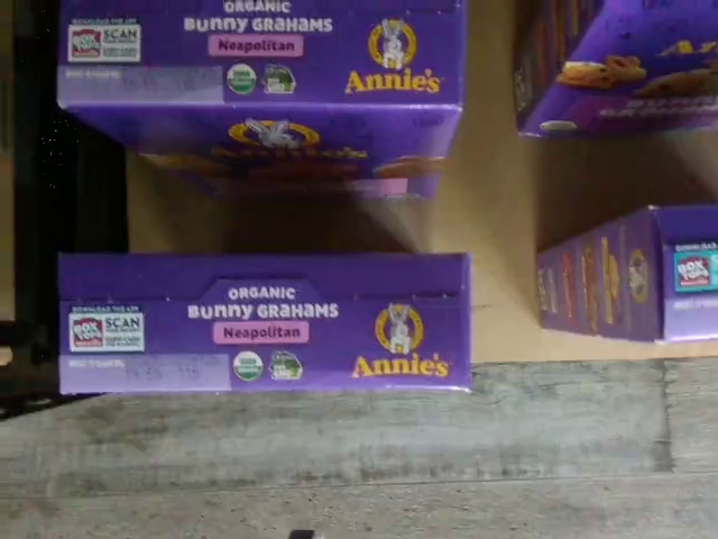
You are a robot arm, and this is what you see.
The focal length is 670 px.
Operator: Before the grasp: does the purple box at (153, 322) fit within a 2.4 cm grip aperture? Return JSON.
Robot: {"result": false}
Operator: camera to the purple box at (153, 322) distance pls
Measure in centimetres. Return JSON.
Robot: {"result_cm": 22.3}
Operator: What is the length of the purple box at (153, 322) at its widest or tallest, whichever is longer in centimetres? Return JSON.
Robot: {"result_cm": 13.4}
